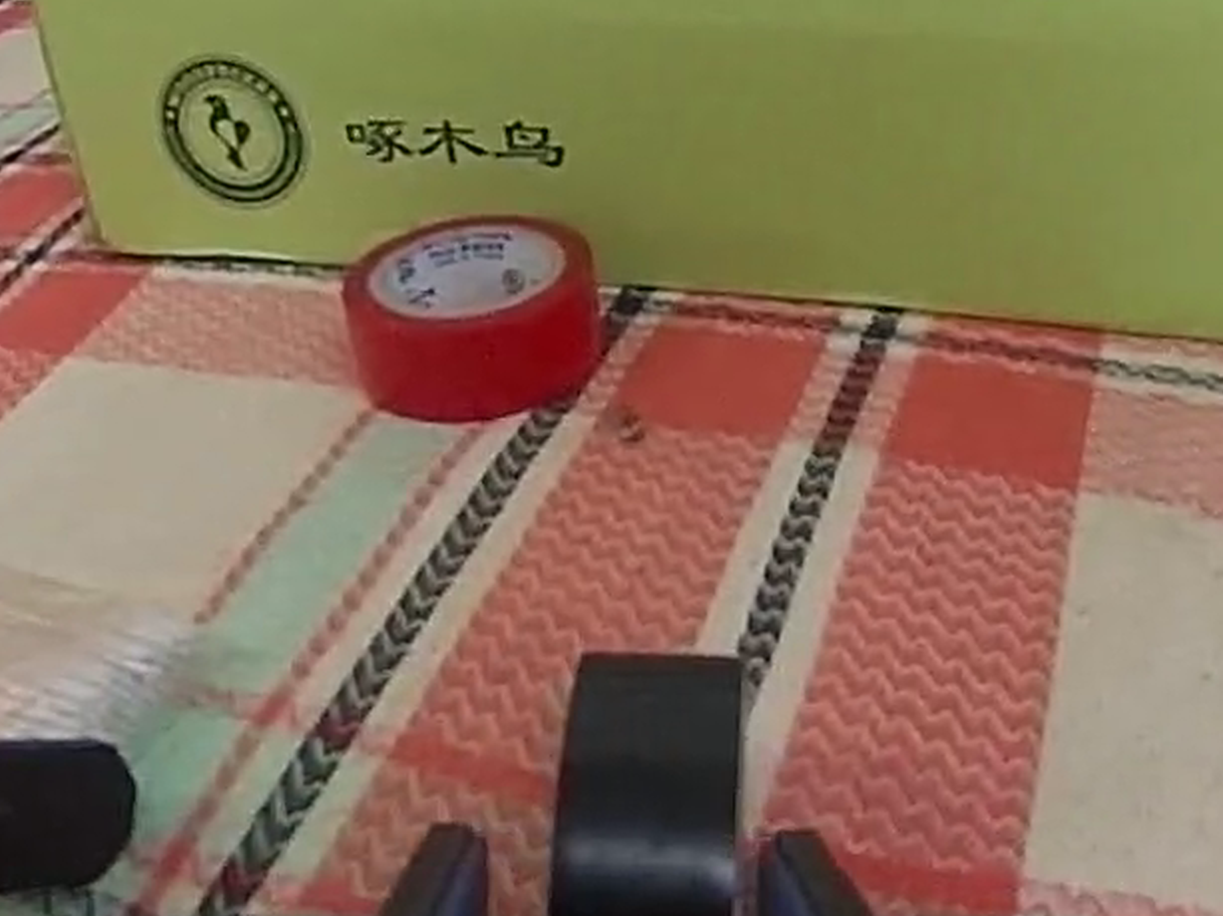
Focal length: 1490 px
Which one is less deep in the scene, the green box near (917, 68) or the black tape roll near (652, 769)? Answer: The black tape roll.
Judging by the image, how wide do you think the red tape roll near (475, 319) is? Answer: Around 45 mm.
